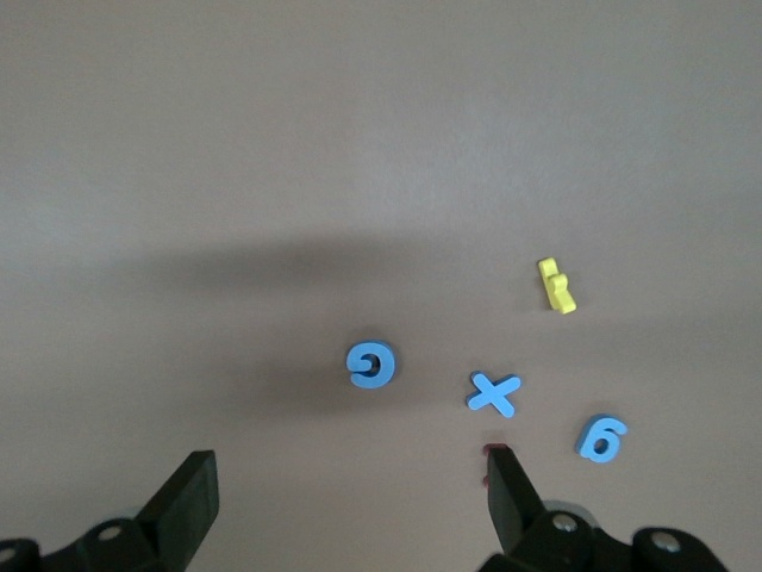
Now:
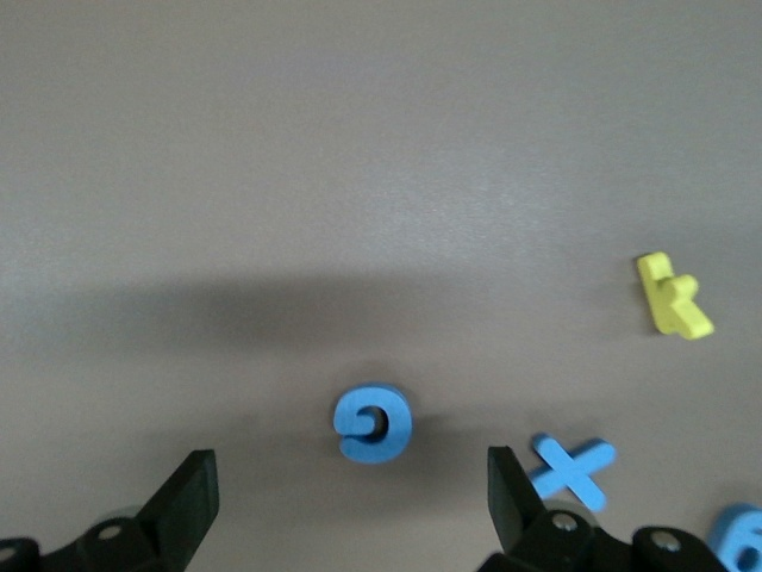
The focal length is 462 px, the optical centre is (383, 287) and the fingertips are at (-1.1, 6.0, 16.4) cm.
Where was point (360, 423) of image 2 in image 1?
[363, 364]
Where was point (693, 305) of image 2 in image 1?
[567, 293]
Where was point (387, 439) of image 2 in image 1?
[379, 373]
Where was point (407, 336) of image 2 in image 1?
[392, 310]
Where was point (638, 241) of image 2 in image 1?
[538, 250]
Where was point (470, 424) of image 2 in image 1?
[432, 364]
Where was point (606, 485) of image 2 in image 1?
[515, 402]
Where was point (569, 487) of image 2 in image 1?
[492, 403]
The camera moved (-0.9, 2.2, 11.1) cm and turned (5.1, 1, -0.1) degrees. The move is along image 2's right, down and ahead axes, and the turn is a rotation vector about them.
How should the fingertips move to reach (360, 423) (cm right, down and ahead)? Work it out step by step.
In image 1: (363, 364)
Lens distortion: small
Corrected for the turn = (363, 364) rotated by (-5.1, -1, 0.1) degrees = (354, 407)
Disparity in y = 407 - 423 = -16 px
Pixels from centre = 407 - 287 = 120 px
Depth = (focal length · move down - pixels from centre · move ahead) / disparity = (462 · 2.2 - 120 · 11.1) / (-16) = (1016.4 - 1332) / (-16) = -315.6 / (-16) = 19.7 cm
Right of the camera = (x - centre x) · depth / focal length = (360 - 383) · 19.7 / 462 = -1.0 cm
Down from the camera = (y - centre y) · depth / focal length = (423 - 287) · 19.7 / 462 = 5.8 cm
Offset = (right, down, depth) - fingertips = (-1.0, 5.8, 19.7) - (-1.1, 6.0, 16.4) = (0.1, -0.2, 3.3) cm
Would the fingertips close on that exact spot? no
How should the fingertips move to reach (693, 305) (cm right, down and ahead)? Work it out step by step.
In image 1: (567, 293)
Lens distortion: small
Corrected for the turn = (567, 293) rotated by (-5.1, -1, 0.1) degrees = (559, 334)
Disparity in x = 559 - 693 = -134 px
Pixels from centre = 559 - 383 = 176 px
Depth = (focal length · move right - pixels from centre · move ahead) / disparity = (462 · (-0.9) - 176 · 11.1) / (-134) = (-415.8 - 1953.6) / (-134) = -2369.4 / (-134) = 17.7 cm
Right of the camera = (x - centre x) · depth / focal length = (693 - 383) · 17.7 / 462 = 11.9 cm
Down from the camera = (y - centre y) · depth / focal length = (305 - 287) · 17.7 / 462 = 0.7 cm
Offset = (right, down, depth) - fingertips = (11.9, 0.7, 17.7) - (-1.1, 6.0, 16.4) = (13.0, -5.3, 1.3) cm
Would the fingertips close on that exact spot? no
